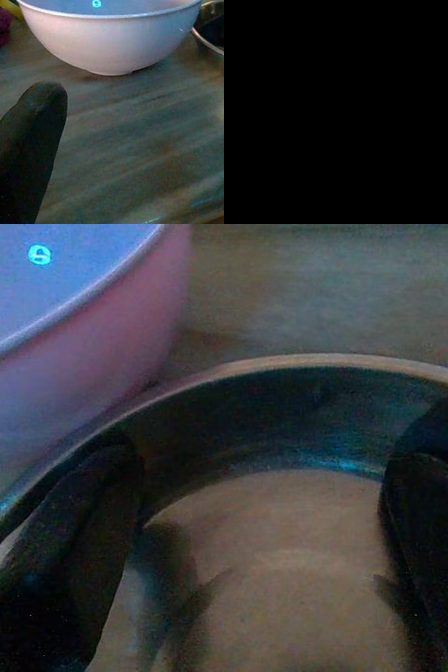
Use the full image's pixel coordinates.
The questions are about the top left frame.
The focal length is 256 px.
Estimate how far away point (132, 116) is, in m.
0.160
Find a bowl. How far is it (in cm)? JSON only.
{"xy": [108, 18], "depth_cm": 13.1}
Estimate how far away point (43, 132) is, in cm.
7.6
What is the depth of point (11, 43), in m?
0.241
